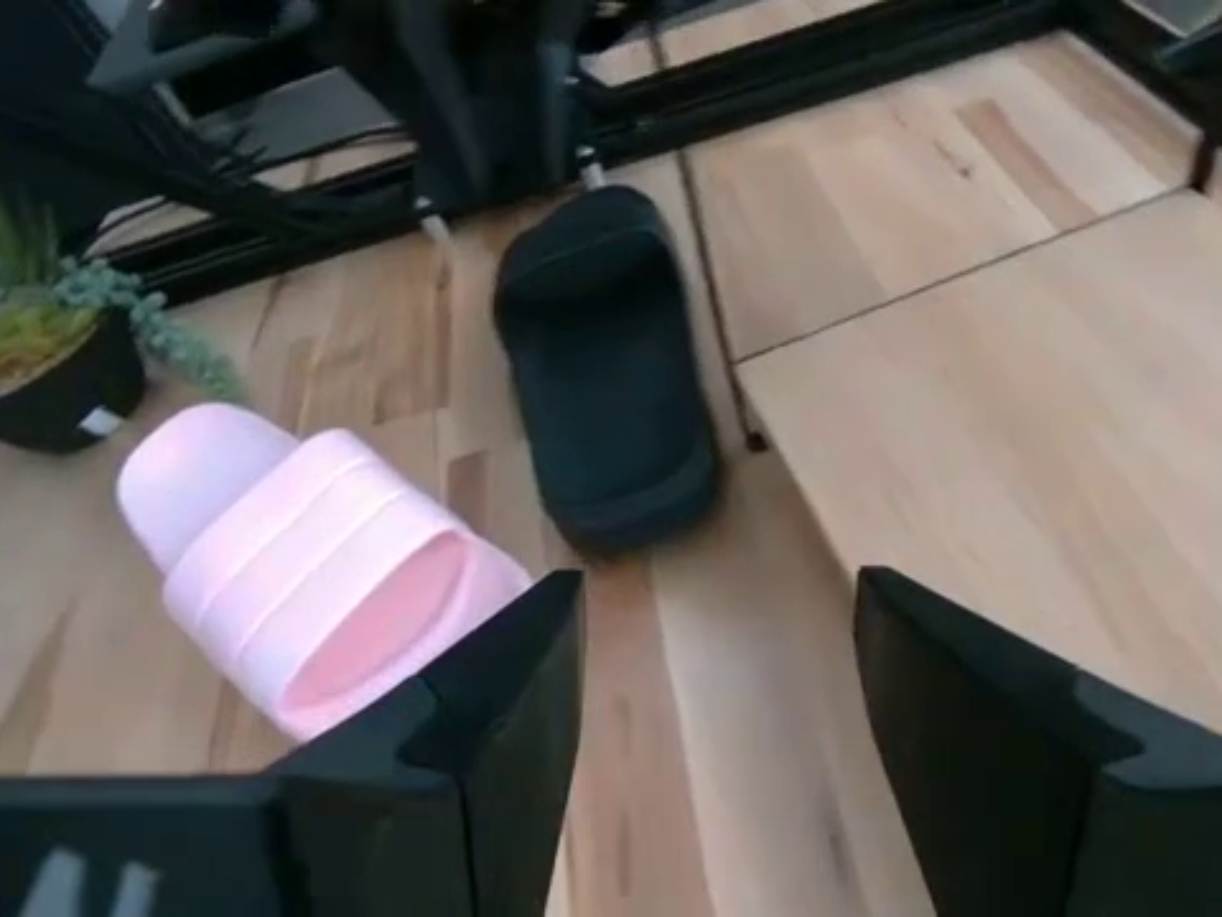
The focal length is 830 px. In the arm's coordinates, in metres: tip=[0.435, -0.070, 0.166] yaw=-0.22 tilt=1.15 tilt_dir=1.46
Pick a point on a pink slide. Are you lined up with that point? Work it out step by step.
Pink slide: at (334, 576)
Going straight down, the gripper lands: below the image
Error right in the image ≈ -0.156 m
Error up in the image ≈ 0.113 m
Image right, in the arm's axes = (cos(yaw), sin(yaw)) = (cos(-0.22), sin(-0.22)) = (0.976, -0.218)
Image up, in the arm's axes = (-sin(yaw), cos(yaw)) = (0.218, 0.976)
Move = error right × image right + error up × image up = -0.156 × (0.976, -0.218) + 0.113 × (0.218, 0.976) = (-0.128, 0.144) m
Goal = tip + move = (0.435, -0.070) + (-0.128, 0.144) = (0.307, 0.074) m
Distance to move = √((-0.128)² + 0.144²) = 0.193 m
Lined up (within 0.02 m)? 0.193 ≥ 0.02, so no
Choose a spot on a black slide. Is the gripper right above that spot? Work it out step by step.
Black slide: at (594, 329)
Going straight down, the gripper lands: below the image
Error right in the image ≈ -0.072 m
Error up in the image ≈ 0.253 m
Image right, in the arm's axes = (cos(yaw), sin(yaw)) = (cos(-0.22), sin(-0.22)) = (0.976, -0.218)
Image up, in the arm's axes = (-sin(yaw), cos(yaw)) = (0.218, 0.976)
Move = error right × image right + error up × image up = -0.072 × (0.976, -0.218) + 0.253 × (0.218, 0.976) = (-0.015, 0.263) m
Goal = tip + move = (0.435, -0.070) + (-0.015, 0.263) = (0.420, 0.193) m
Distance to move = √((-0.015)² + 0.263²) = 0.263 m
Lined up (within 0.02 m)? 0.263 ≥ 0.02, so no
